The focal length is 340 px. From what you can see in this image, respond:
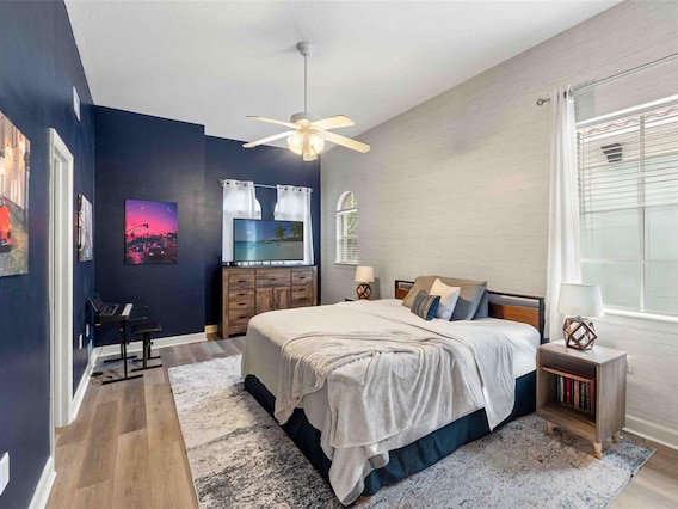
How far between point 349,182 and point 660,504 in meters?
5.05

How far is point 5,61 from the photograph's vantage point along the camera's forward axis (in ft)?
4.80

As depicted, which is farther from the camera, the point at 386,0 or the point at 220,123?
the point at 220,123

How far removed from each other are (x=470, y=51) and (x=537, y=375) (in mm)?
2921

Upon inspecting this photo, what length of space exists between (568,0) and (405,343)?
2829mm

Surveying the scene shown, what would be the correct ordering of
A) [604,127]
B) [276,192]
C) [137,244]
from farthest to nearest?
1. [276,192]
2. [137,244]
3. [604,127]

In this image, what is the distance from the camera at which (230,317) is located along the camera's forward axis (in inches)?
208

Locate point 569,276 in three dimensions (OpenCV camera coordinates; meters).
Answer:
(1.87, 0.18, 2.70)

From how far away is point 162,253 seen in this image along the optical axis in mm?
4867

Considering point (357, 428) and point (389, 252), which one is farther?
point (389, 252)

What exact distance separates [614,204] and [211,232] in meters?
5.26

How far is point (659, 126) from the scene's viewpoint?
2.38m

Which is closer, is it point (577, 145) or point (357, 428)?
point (357, 428)

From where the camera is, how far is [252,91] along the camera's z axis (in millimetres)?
4036

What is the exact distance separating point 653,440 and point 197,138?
233 inches

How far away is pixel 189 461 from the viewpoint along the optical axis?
7.37ft

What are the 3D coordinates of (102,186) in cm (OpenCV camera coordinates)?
(-304, -87, 453)

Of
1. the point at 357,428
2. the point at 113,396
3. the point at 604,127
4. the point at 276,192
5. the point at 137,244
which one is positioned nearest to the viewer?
the point at 357,428

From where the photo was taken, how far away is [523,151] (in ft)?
10.5

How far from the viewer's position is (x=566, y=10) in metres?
2.62

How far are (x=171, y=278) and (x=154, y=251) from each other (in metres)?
0.44

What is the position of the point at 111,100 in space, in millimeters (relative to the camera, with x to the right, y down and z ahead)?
(-2771, -1876, 4292)

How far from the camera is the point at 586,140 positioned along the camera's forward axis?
2791 mm
